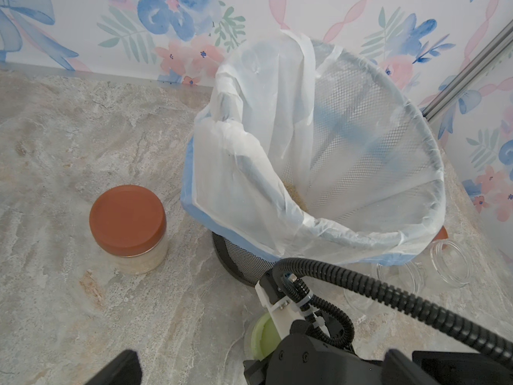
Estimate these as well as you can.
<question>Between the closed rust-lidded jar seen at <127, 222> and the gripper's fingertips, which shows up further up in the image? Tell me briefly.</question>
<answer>The closed rust-lidded jar seen at <127, 222> is further up in the image.</answer>
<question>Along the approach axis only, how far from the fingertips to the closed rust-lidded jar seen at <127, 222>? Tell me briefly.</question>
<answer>203mm.</answer>
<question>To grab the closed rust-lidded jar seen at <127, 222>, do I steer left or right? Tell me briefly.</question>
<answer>The closed rust-lidded jar seen at <127, 222>? left.</answer>
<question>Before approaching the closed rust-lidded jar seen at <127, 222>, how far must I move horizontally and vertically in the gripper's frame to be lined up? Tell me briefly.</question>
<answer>Go 159mm left and 57mm down.</answer>
